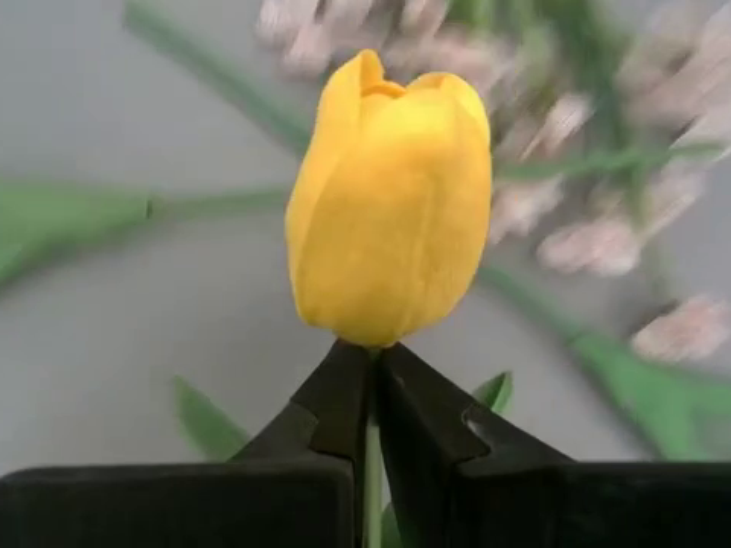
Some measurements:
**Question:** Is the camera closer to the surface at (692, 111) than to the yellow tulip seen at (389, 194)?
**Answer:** No

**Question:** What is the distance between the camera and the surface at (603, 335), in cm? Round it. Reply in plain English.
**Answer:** Seen from the camera, the surface at (603, 335) lies at a depth of 20 cm.

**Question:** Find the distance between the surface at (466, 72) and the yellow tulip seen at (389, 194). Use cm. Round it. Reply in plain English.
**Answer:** From the surface at (466, 72) to the yellow tulip seen at (389, 194) it is 10 cm.

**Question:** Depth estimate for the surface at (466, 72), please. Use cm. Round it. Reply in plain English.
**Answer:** The distance from the camera to the surface at (466, 72) is 16 cm.

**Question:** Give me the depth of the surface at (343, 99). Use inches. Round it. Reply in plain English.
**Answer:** The surface at (343, 99) appears at a camera distance of 3 in.

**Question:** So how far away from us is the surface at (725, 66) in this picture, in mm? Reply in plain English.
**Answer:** The surface at (725, 66) lies at roughly 211 mm from the camera.

